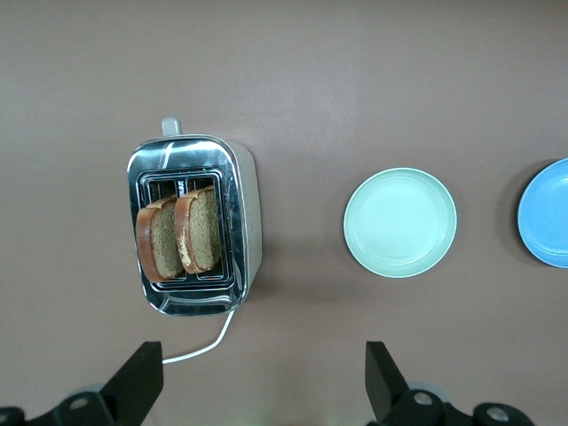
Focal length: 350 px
Between the toaster at pixel 248,214 and the point at 76,80, which is at greater depth?
the point at 76,80
closer one? the point at 262,274 / the point at 390,386
the point at 390,386
Estimate the camera's range to the point at 341,198.
24.5 inches
